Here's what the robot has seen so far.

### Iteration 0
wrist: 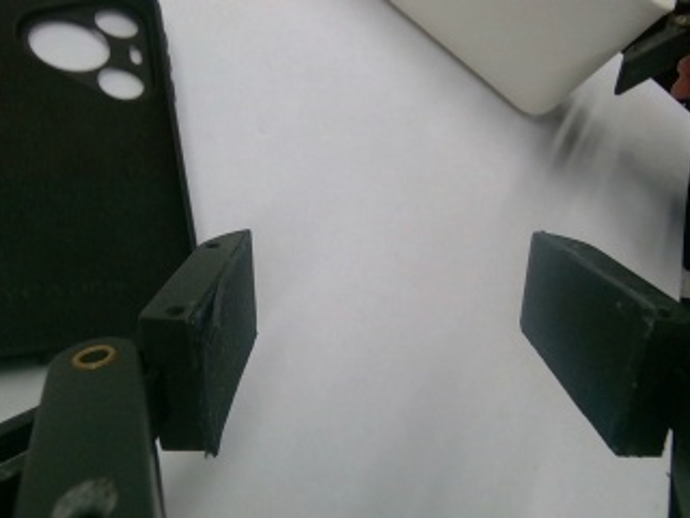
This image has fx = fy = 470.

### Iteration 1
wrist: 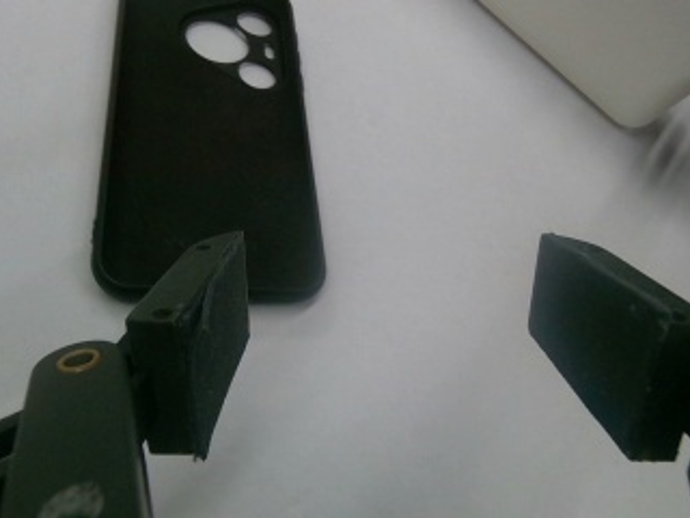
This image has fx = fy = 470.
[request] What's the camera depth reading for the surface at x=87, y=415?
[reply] roughly 5.8 centimetres
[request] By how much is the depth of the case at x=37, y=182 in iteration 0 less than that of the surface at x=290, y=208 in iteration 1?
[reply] 3.2 centimetres
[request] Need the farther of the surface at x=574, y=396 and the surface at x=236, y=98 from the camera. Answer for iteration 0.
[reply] the surface at x=236, y=98
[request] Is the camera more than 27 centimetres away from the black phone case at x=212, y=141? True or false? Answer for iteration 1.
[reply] false
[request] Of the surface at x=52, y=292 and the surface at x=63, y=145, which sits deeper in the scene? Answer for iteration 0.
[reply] the surface at x=63, y=145
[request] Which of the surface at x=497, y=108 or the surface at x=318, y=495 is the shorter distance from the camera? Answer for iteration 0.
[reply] the surface at x=318, y=495
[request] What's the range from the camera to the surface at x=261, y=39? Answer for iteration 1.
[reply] roughly 23.1 centimetres
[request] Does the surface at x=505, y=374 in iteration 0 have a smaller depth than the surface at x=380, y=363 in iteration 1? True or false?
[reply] false
